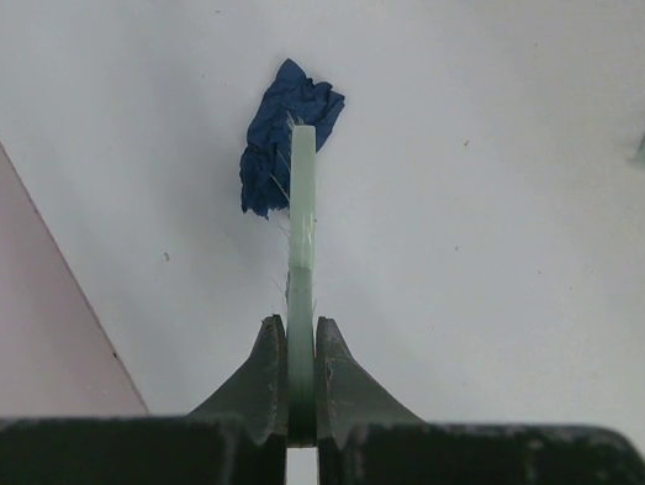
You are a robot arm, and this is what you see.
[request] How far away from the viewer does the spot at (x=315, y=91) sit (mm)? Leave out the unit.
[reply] 346
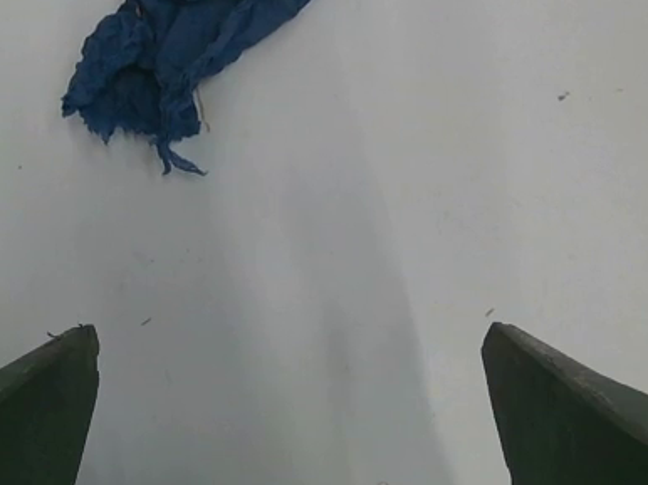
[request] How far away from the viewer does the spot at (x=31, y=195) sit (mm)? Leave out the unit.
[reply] 243
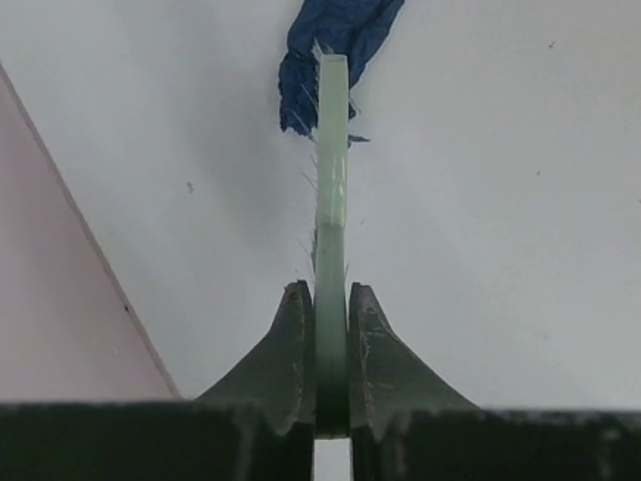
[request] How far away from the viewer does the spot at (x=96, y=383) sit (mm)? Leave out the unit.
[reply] 483
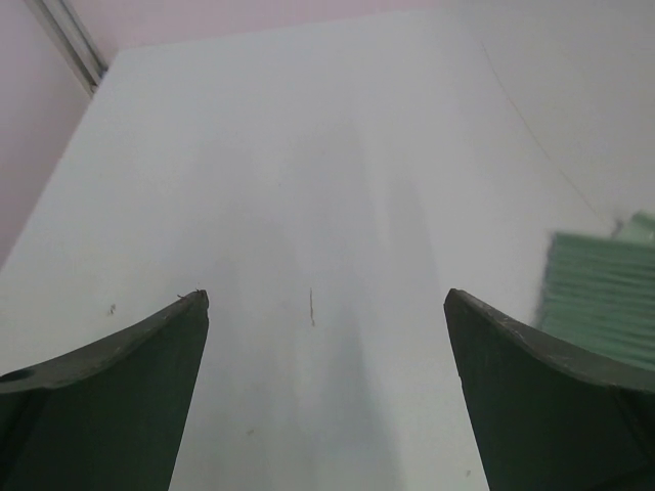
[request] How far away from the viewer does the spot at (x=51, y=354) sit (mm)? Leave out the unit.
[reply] 259
